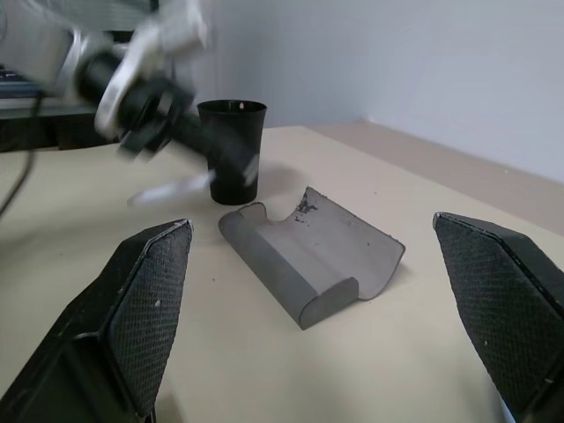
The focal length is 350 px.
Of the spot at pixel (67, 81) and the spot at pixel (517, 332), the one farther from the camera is the spot at pixel (67, 81).
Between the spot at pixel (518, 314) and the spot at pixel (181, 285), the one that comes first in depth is the spot at pixel (518, 314).
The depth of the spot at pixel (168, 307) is 8.0cm.
